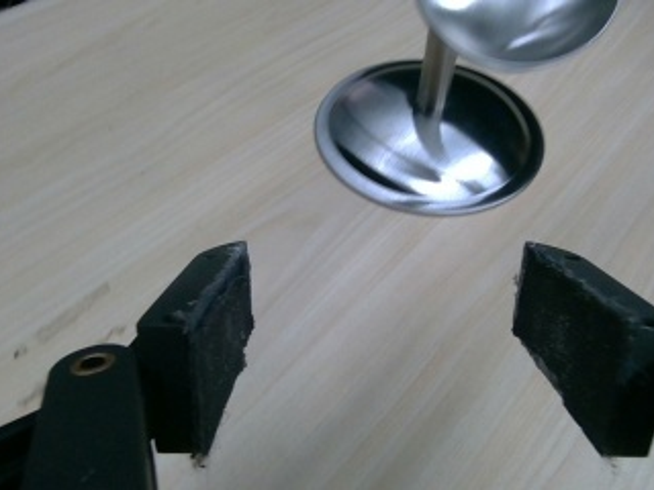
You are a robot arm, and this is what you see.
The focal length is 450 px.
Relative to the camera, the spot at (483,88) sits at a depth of 306 millimeters.
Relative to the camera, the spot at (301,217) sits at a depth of 255 millimeters.
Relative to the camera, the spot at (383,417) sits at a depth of 192 millimeters.
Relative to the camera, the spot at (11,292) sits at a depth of 234 millimeters.
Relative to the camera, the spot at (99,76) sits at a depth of 339 millimeters.
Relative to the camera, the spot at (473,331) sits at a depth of 212 millimeters.
